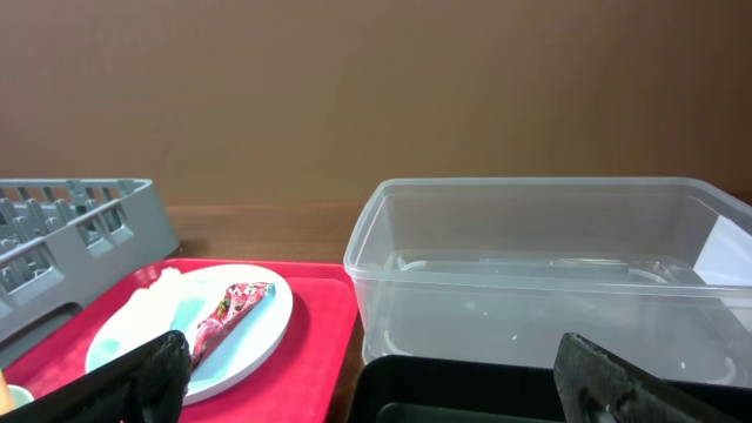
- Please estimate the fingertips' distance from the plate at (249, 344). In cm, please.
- The gap between the jaw tips and the plate at (249, 344) is about 28.8 cm.
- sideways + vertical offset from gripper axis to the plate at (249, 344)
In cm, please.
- To line the gripper up with the plate at (249, 344) in its own frame, it should move 11.3 cm left and 18.4 cm down.
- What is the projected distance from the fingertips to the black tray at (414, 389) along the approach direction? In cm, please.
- In the pointing direction, the distance still to close between the jaws and the black tray at (414, 389) is 13.1 cm.
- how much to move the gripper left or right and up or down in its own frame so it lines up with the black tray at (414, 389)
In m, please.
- The alignment correction needed for the black tray at (414, 389) in the gripper's frame is 0.030 m right and 0.168 m down.
